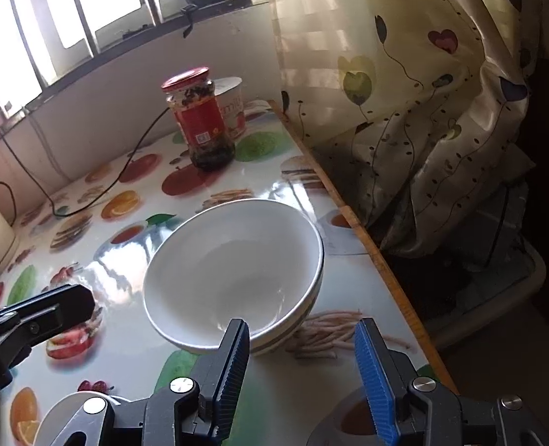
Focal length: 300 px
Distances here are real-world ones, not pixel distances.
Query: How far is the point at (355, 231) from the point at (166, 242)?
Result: About 15.9 centimetres
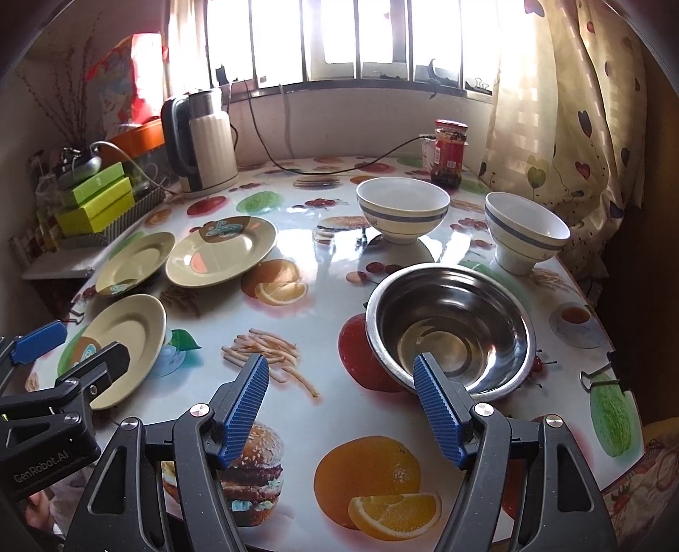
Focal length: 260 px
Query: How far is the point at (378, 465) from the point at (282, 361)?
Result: About 10.6 centimetres
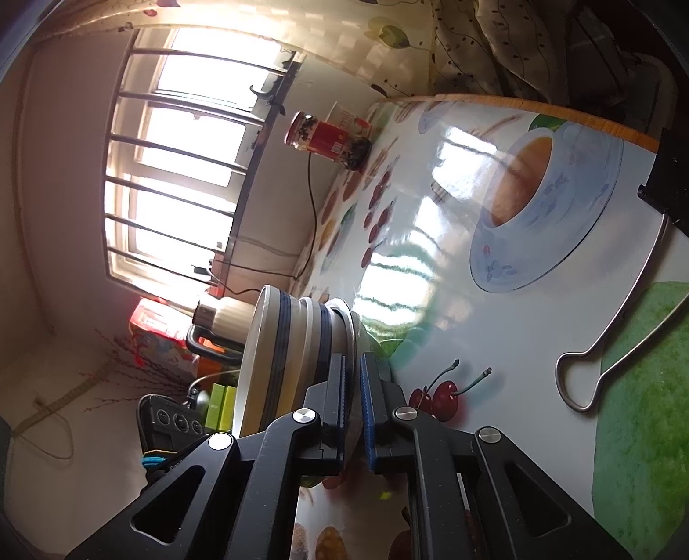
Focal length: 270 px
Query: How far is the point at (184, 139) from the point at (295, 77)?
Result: About 41.0 centimetres
